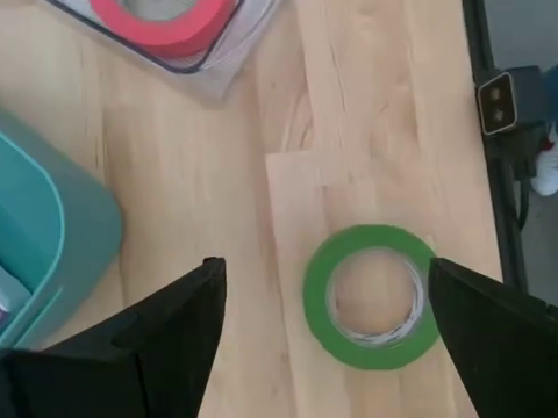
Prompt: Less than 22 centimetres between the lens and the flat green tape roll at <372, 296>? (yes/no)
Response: no

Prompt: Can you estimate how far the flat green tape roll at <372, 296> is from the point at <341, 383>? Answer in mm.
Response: 81 millimetres

